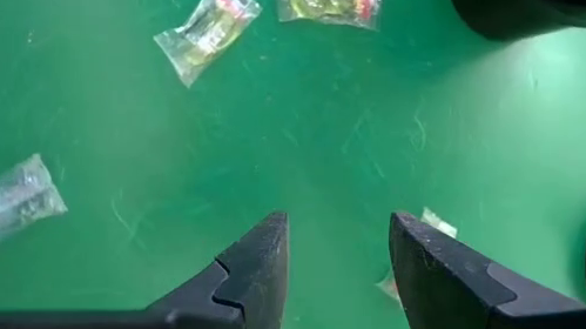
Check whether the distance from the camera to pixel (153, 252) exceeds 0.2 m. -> yes
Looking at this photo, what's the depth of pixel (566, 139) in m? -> 0.337 m
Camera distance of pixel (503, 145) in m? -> 0.321 m
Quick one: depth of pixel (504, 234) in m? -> 0.318 m
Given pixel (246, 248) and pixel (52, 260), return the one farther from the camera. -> pixel (52, 260)
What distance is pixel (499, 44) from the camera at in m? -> 0.324 m
